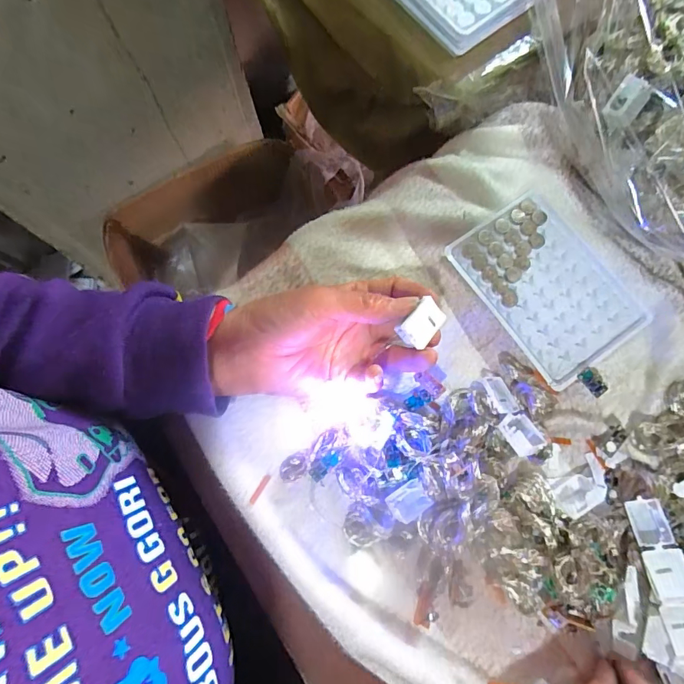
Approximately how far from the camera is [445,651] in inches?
10.79

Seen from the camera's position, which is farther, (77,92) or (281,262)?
(77,92)

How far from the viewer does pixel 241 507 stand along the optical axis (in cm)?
28.8

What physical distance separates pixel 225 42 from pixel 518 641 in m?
0.828

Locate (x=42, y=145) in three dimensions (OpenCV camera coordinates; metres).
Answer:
(-0.443, -0.290, 0.660)

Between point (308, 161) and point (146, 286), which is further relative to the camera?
point (308, 161)

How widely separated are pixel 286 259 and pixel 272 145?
610 mm

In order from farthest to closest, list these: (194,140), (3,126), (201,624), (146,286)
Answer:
(194,140) → (3,126) → (146,286) → (201,624)

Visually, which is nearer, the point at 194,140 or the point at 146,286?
the point at 146,286

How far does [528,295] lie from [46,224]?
798 mm

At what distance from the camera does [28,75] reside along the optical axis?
1.889 feet

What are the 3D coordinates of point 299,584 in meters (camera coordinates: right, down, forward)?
(-0.026, 0.149, 0.274)

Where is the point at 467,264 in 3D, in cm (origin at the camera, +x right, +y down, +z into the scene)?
(9.4, -5.8, 33.3)

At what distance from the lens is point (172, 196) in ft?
2.881

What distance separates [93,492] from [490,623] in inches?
9.90

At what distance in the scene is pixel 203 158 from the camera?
0.855 meters

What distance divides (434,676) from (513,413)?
0.164m

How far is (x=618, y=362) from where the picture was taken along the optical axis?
320 mm

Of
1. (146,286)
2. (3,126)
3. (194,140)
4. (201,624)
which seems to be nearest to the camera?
(201,624)

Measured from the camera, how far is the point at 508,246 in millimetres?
336

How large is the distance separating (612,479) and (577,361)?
0.082m

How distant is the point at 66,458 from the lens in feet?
0.769

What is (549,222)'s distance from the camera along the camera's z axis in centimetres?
34.3
